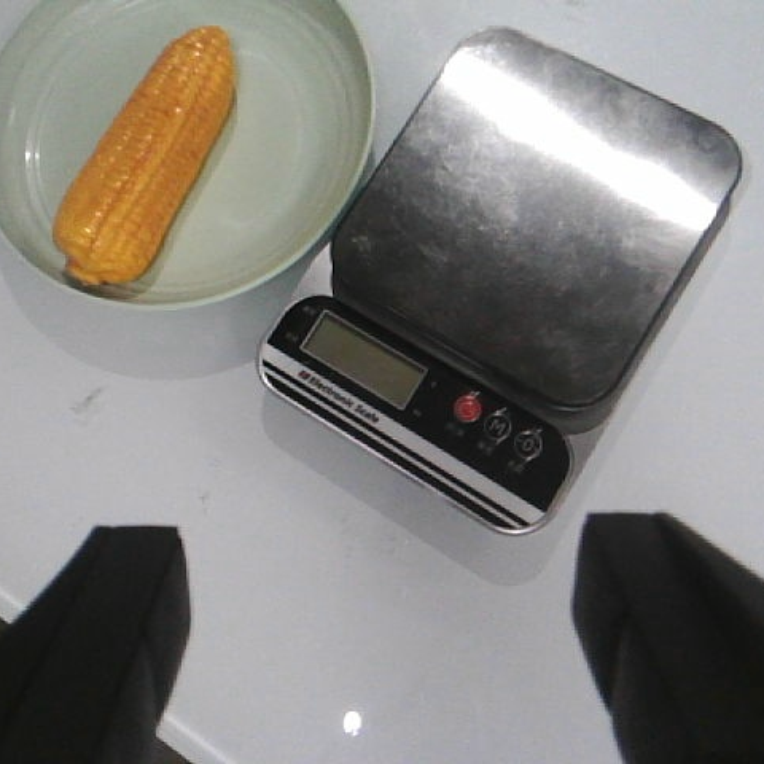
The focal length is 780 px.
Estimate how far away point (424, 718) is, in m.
0.331
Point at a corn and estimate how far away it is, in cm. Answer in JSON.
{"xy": [121, 202], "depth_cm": 35.1}
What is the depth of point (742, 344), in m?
0.355
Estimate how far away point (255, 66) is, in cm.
40.5
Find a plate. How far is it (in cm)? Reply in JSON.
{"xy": [284, 167], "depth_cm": 39.1}
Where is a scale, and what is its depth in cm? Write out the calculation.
Location: (471, 322)
Endpoints: (388, 461), (623, 82)
Span in pixels = sqrt((623 - 388)^2 + (461 - 82)^2) = 446 px
Real span: about 19.6 cm
Depth = focal length * real span / span in pixels = 780 * 19.6 / 446 = 34.3 cm
